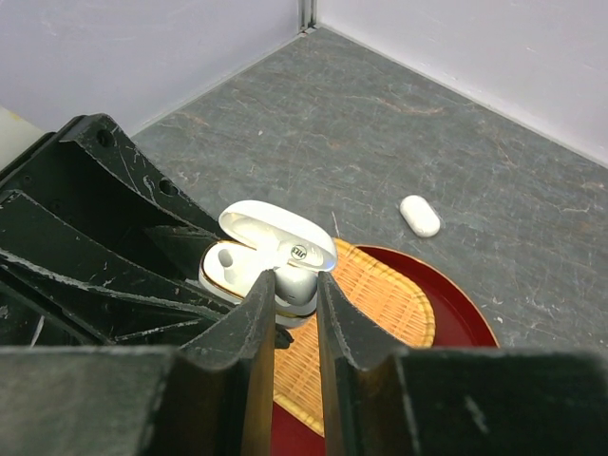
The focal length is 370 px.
Question: Lateral offset, tool tip to the charging case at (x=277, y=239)?
Answer: Left by 8 millimetres.

Question: Along the gripper's pointing direction, how far is the fingertip plane from the charging case?
Answer: 19 millimetres.

